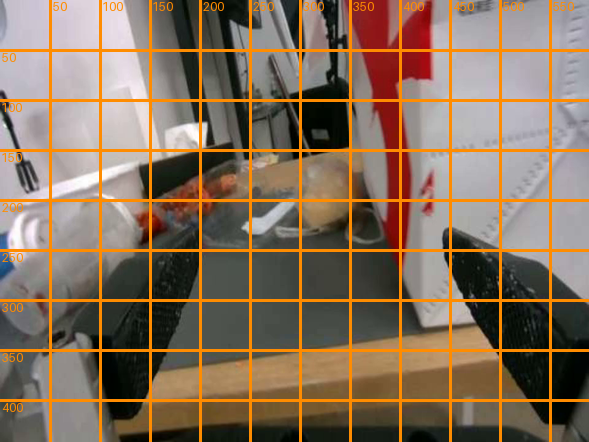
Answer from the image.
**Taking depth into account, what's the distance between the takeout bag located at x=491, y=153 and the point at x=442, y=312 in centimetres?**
8.3 cm

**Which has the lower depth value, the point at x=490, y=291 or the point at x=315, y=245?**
the point at x=490, y=291

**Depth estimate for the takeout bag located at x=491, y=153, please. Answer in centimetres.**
17.4 cm

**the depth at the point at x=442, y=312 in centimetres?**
20.0 cm

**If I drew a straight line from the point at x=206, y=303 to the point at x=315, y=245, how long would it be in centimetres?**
13.8 cm

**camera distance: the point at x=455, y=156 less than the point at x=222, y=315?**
yes

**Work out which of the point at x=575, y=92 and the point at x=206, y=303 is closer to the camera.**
the point at x=575, y=92

